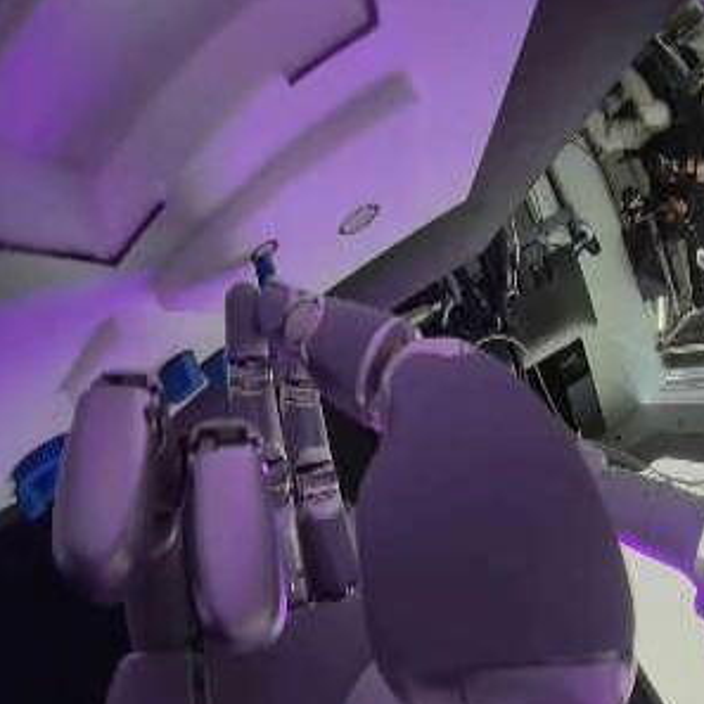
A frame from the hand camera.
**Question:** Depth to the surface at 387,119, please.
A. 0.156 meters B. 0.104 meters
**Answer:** B

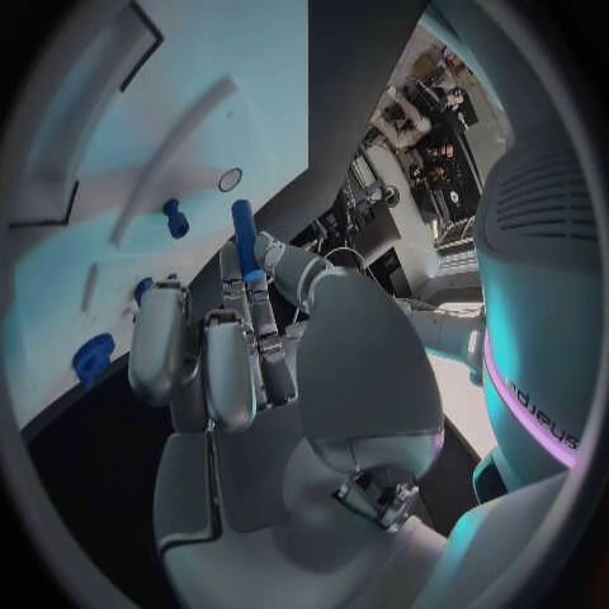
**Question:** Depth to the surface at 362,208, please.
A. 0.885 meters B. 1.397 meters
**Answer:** B

